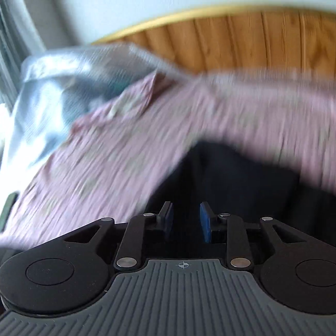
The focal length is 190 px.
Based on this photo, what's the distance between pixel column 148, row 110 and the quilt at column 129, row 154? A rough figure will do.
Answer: 17 cm
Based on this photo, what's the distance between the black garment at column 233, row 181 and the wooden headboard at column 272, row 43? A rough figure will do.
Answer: 35 cm
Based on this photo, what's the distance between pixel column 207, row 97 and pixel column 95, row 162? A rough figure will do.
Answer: 34 cm
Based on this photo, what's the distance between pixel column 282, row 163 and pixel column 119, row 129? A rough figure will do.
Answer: 43 cm
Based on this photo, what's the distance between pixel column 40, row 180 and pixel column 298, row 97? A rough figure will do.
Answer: 78 cm
